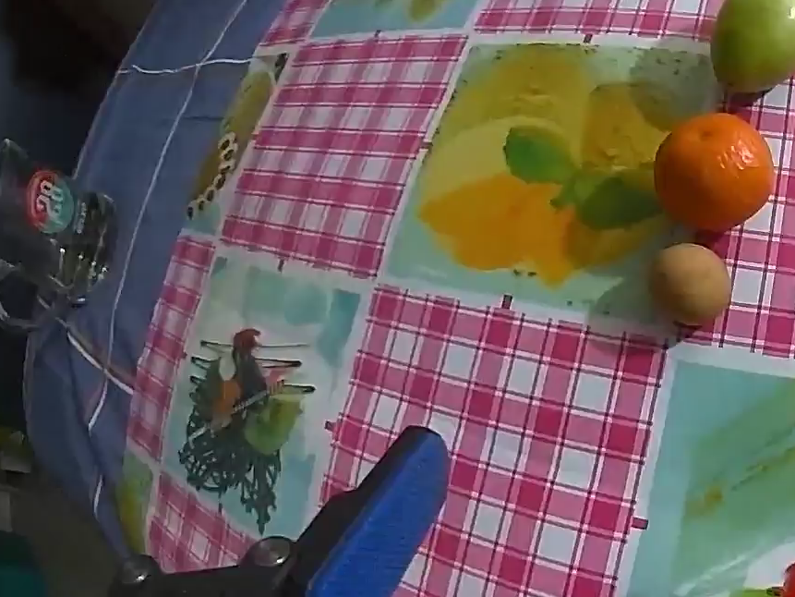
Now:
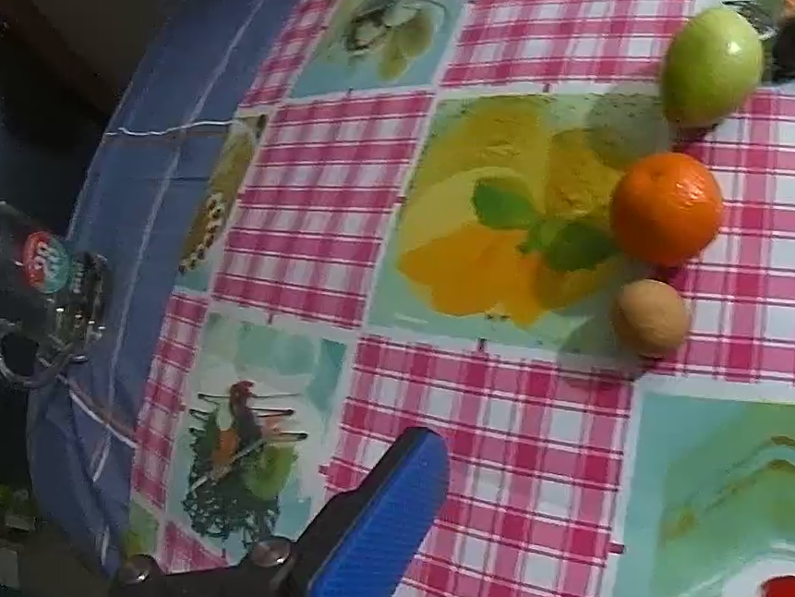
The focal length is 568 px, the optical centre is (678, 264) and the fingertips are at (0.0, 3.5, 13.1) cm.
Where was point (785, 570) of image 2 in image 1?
out of view
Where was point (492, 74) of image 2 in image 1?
[530, 21]
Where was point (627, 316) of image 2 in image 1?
[665, 280]
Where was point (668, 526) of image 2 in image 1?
[694, 502]
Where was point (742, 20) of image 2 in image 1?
out of view
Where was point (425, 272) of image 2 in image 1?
[449, 222]
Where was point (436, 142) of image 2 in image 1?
[467, 88]
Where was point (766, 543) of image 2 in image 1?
[794, 525]
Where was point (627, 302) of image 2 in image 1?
[666, 266]
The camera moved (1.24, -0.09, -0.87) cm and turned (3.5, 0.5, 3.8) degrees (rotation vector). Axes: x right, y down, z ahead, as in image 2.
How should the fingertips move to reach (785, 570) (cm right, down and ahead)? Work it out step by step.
Match in image 1: out of view, so can't triangulate
Depth ≈ 16.4 cm
Right of the camera ≈ 3.5 cm
Down from the camera ≈ 10.0 cm
Offset = (right, down, depth) − fingertips = (3.5, 10.0, 16.4) − (0.0, 3.5, 13.1) = (3.5, 6.5, 3.3) cm
If I closed now, would that point be between the fingertips? no
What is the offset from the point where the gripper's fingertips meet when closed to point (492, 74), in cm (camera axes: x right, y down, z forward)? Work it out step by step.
Match in image 1: (530, 21)
Lens distortion: noticeable, but triangulation still works here
Corrected for the turn = (530, 21) rotated by (-3.5, -0.5, -3.8) degrees = (514, 71)
Disparity in x = 514 − 492 = 22 px
Pixels from centre = 514 − 678 = -164 px
Depth = (focal length × move right − pixels from centre × move ahead) / disparity = (568 × 1.24 − (-164) × (-0.87)) / 22 = (704.32 − 142.68) / 22 = 561.64 / 22 = 25.5 cm
Right of the camera ≈ -9.1 cm
Down from the camera ≈ -9.2 cm
Offset = (right, down, depth) − fingertips = (-9.1, -9.2, 25.5) − (0.0, 3.5, 13.1) = (-9.1, -12.7, 12.4) cm
If I closed now, would that point be between the fingertips? no
